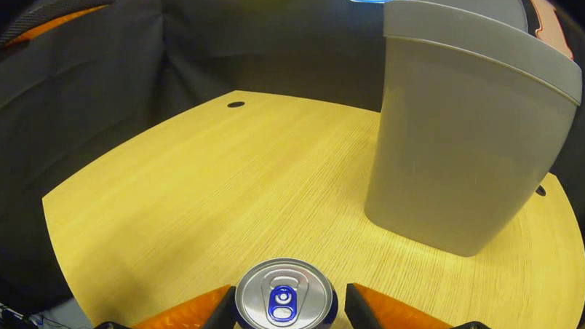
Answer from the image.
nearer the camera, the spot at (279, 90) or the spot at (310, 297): spot at (310, 297)
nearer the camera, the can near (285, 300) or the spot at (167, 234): can near (285, 300)
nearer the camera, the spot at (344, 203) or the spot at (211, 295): spot at (211, 295)
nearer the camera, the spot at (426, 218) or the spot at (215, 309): spot at (215, 309)
